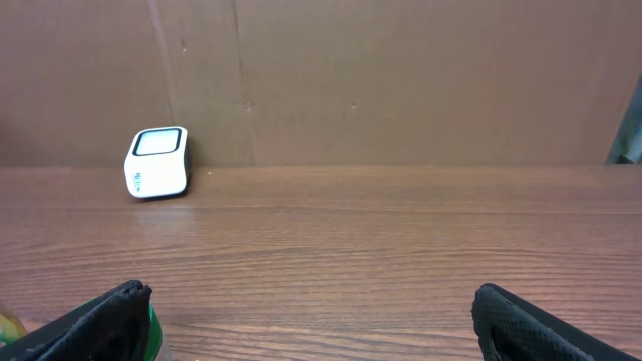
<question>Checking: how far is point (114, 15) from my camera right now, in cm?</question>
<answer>The camera is 54.4 cm from point (114, 15).</answer>
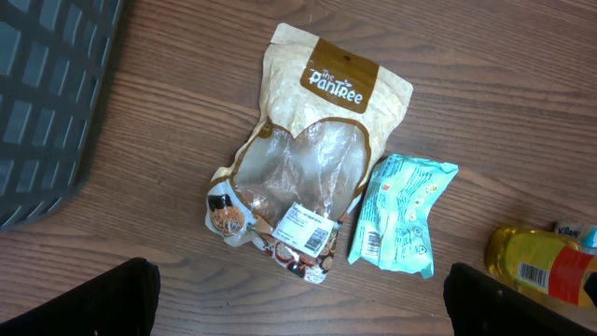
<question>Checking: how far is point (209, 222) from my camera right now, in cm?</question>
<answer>The camera is 28.5 cm from point (209, 222).</answer>
